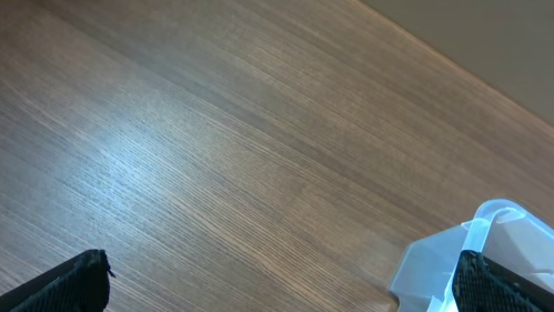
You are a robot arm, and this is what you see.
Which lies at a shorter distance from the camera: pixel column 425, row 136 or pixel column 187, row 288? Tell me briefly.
Going with pixel column 187, row 288.
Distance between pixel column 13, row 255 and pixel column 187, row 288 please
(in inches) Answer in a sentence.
I get 6.2 in.
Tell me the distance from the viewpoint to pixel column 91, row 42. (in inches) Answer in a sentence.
The camera is 16.0 in from pixel column 91, row 42.
